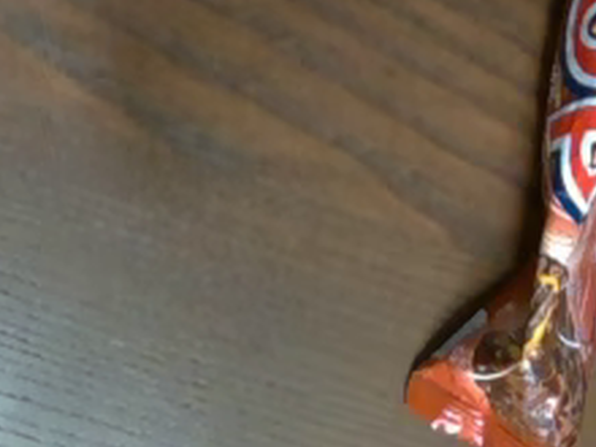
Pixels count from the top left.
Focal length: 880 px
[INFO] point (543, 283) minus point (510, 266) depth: -0.033m
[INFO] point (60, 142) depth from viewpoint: 0.226m
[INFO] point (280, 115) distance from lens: 0.235m
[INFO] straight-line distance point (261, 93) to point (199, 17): 0.024m
